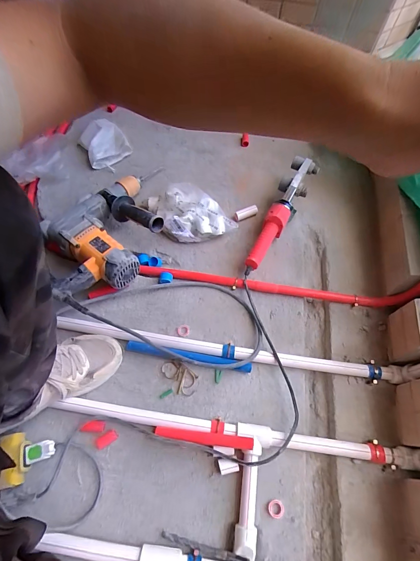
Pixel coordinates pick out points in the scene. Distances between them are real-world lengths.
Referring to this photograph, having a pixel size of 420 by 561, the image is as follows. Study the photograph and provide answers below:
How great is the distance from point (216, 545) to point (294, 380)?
309mm

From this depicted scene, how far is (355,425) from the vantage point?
593mm

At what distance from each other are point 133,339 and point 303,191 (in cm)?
53.9

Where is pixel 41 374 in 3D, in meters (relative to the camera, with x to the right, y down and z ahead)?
(-0.261, 0.146, 0.461)

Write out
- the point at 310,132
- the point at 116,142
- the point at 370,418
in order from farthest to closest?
the point at 116,142 → the point at 370,418 → the point at 310,132

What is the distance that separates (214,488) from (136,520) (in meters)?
0.14

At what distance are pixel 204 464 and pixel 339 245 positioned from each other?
60.5 centimetres

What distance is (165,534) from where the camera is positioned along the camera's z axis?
0.51 meters

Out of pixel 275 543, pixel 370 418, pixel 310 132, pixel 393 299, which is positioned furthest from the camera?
pixel 393 299

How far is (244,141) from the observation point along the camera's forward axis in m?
0.89

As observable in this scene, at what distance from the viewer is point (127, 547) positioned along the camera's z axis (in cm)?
48.4

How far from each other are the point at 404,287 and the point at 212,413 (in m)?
0.48

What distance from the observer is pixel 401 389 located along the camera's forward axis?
22.24 inches

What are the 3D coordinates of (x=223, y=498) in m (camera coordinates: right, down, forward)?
(0.023, 0.384, 0.526)

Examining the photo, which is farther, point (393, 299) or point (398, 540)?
point (393, 299)

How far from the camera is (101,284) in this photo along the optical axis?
2.177 feet

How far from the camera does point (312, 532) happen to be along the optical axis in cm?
54.6

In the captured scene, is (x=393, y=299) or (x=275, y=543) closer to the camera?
(x=275, y=543)

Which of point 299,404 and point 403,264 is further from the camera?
point 403,264

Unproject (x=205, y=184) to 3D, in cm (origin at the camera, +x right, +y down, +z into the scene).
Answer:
(-1.2, -27.4, 85.1)

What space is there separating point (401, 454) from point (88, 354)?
610 millimetres

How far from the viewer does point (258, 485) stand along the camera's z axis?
21.24 inches

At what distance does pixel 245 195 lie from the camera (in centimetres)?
82.6
